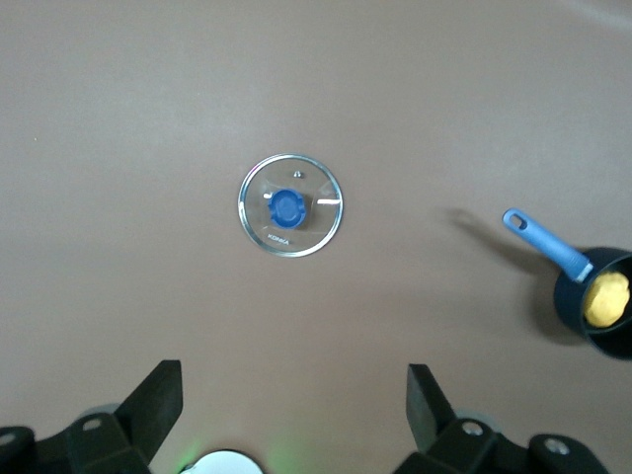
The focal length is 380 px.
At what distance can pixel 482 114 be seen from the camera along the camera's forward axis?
1.999ft

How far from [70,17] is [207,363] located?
617mm

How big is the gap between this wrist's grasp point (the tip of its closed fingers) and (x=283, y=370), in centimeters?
55.6

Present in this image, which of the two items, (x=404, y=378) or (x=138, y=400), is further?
(x=404, y=378)

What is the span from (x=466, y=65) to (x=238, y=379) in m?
0.658

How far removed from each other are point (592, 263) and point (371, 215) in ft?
1.146

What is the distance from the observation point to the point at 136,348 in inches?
27.29

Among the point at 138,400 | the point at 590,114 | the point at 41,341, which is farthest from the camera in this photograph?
the point at 41,341

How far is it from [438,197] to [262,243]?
30.6 centimetres

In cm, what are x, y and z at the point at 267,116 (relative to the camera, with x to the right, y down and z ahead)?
(-8.4, -20.3, 62.0)

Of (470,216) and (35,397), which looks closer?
(470,216)

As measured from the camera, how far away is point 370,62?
60.2 cm

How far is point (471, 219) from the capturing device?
2.091 ft

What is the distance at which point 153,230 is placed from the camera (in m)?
0.657

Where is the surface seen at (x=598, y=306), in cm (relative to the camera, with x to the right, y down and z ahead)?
(44.6, 10.4, 60.4)

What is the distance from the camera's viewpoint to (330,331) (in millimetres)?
675

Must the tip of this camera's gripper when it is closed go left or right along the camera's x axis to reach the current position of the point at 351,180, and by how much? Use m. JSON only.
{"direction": "right", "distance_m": 0.063}

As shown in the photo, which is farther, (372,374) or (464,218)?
(372,374)

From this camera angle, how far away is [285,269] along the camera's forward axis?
0.661 metres

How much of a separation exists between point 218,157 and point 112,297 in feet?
1.042

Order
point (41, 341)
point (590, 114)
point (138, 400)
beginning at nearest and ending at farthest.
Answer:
point (138, 400), point (590, 114), point (41, 341)

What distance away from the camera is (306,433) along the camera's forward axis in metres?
0.708

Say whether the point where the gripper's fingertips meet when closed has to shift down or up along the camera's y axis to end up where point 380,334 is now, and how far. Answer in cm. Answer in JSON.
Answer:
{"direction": "down", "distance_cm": 10.1}

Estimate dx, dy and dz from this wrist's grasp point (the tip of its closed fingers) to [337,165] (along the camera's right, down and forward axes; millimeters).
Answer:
(40, -187, 466)

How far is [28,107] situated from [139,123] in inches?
7.41

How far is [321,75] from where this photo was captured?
1.993ft

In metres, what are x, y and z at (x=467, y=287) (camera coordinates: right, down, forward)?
(0.255, 0.080, 0.656)
